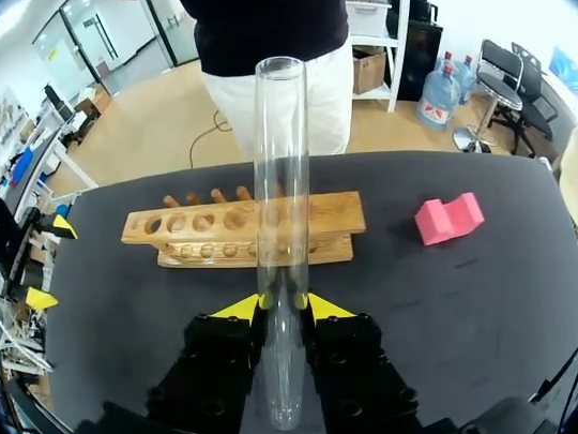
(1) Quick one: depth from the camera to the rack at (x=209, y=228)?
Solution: Depth: 0.187 meters.
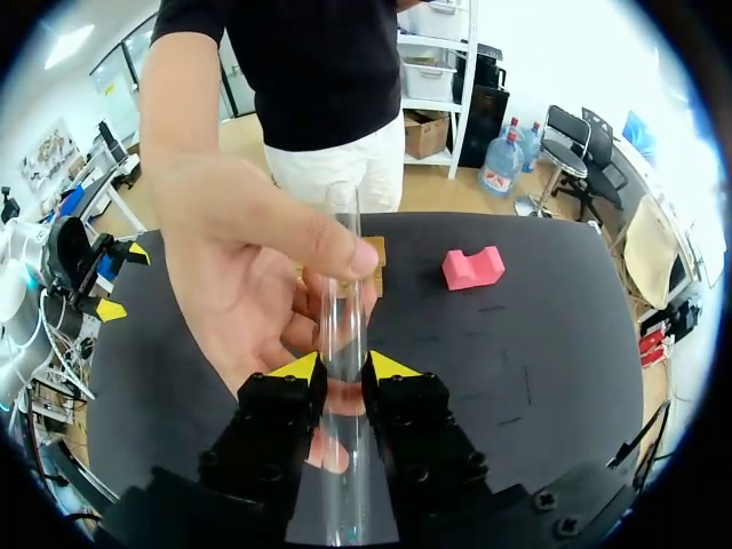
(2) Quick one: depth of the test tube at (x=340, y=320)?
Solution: Depth: 0.102 meters.
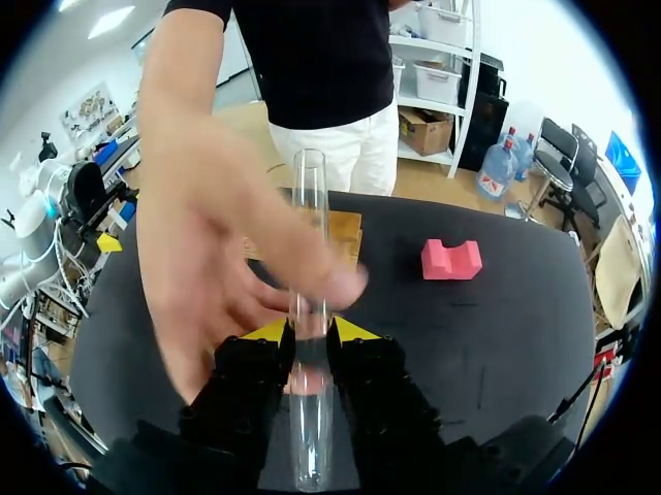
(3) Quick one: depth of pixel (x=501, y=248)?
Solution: Depth: 0.273 meters.
